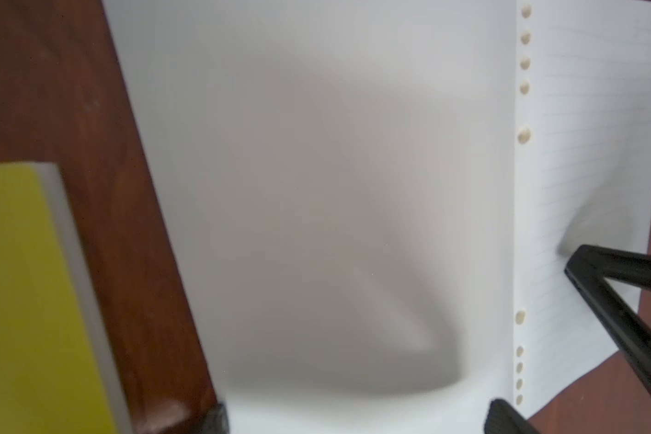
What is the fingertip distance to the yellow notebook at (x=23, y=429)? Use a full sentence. The gap from the gripper tips to the yellow notebook at (x=23, y=429) is around 8.6 cm.
